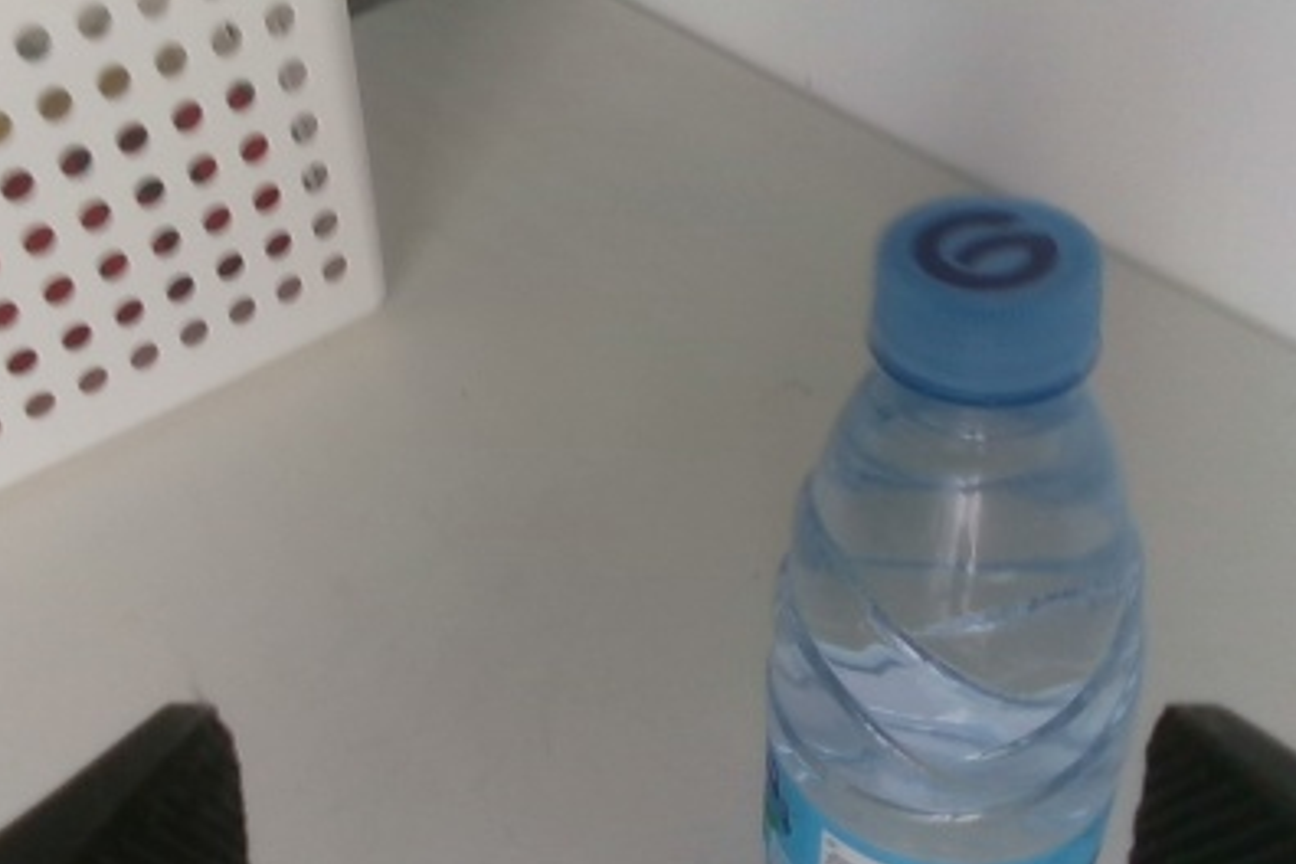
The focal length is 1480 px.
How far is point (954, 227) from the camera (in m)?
0.231
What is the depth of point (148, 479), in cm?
44.9
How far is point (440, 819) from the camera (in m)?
0.352
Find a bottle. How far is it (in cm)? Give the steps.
Location: (960, 626)
Opposite edges: (776, 591), (1139, 604)
Size in pixels = √((1139 - 776)² + (604 - 591)²) = 363 px
Actual size ≈ 6.4 cm
Depth = focal length · actual size / size in pixels = 1480 · 6.4 / 363 = 26.1 cm
